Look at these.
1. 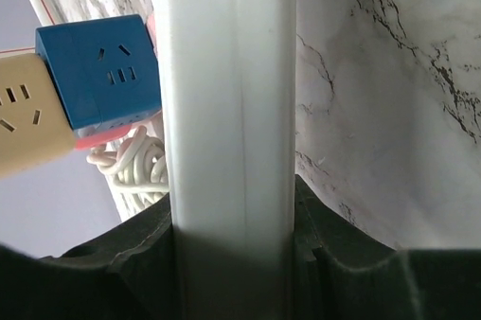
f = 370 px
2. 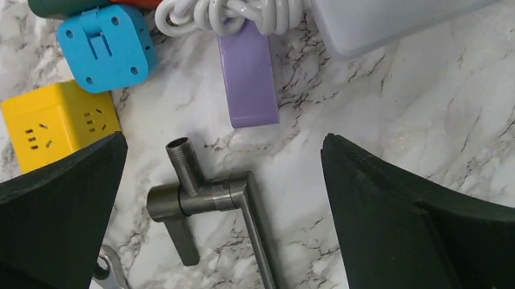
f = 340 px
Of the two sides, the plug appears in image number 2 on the left.
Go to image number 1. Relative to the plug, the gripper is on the right.
